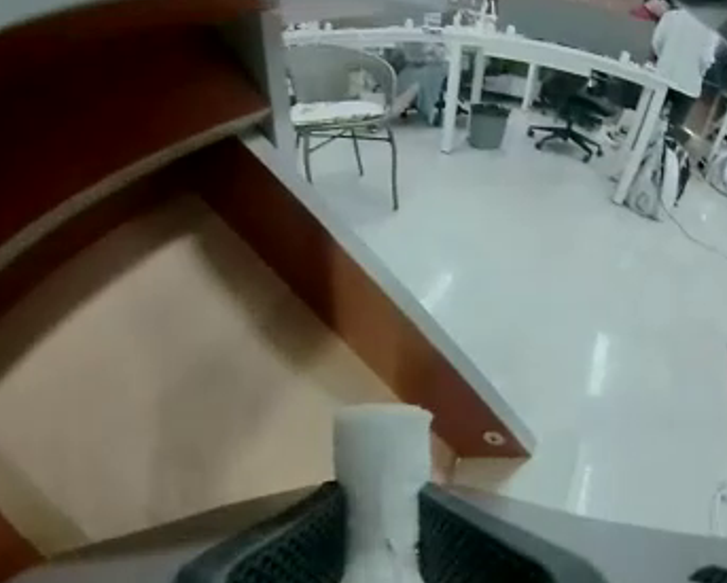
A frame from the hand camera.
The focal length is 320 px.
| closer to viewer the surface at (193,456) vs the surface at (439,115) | the surface at (193,456) |
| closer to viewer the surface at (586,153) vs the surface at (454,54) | the surface at (454,54) |
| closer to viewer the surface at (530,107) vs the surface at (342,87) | the surface at (342,87) |
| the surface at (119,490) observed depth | 0.1m |
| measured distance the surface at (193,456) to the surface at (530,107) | 3.9m |
